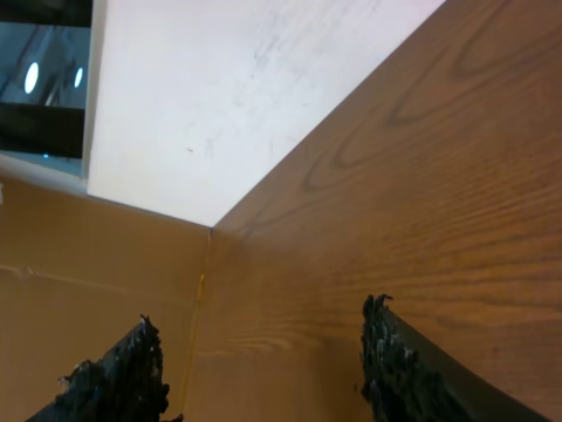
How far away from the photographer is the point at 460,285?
319mm

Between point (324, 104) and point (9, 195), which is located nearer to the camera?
point (324, 104)

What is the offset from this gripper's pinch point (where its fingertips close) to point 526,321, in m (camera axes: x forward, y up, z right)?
(0.172, -0.040, 0.171)

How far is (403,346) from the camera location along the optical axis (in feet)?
0.241

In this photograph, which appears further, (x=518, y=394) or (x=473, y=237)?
(x=473, y=237)

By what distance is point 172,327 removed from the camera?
930 mm

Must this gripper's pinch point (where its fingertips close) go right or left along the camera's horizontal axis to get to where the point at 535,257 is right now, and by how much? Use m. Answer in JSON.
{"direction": "right", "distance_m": 0.182}

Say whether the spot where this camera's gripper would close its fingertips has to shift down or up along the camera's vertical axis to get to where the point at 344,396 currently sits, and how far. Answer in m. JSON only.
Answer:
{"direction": "down", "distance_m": 0.160}

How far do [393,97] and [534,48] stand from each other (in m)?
0.167

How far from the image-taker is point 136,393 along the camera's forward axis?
77 mm

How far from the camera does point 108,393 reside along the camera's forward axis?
0.062 metres

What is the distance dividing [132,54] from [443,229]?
1.542 feet

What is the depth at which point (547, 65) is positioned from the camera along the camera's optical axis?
304 mm

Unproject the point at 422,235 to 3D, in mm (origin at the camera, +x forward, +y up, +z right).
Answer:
(370, -23, 132)

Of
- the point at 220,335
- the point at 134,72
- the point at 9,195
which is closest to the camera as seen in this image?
the point at 134,72

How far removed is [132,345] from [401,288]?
0.335 meters

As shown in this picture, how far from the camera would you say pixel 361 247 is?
44.7 centimetres

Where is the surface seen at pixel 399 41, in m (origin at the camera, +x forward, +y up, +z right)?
(0.485, 0.212, 0.148)

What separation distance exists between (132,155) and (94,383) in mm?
776

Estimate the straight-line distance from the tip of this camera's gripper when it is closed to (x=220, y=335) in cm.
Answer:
72.7

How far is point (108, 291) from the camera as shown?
2.901ft

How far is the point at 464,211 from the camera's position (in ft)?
1.098

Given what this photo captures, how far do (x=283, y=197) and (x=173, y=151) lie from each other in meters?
0.248

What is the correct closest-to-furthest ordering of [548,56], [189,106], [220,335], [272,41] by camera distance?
[548,56], [272,41], [189,106], [220,335]

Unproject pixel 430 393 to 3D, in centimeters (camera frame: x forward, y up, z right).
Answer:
(6.4, -3.0, 2.4)

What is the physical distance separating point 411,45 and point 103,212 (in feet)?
2.628

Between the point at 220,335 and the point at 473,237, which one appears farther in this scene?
the point at 220,335
